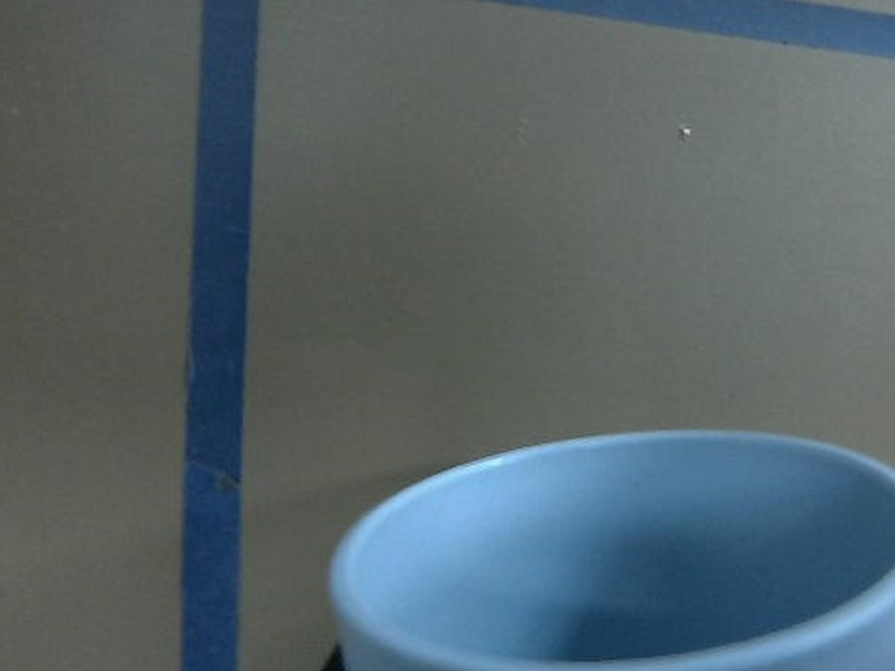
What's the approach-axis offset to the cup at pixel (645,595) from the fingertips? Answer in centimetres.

Around 2.1 centimetres.

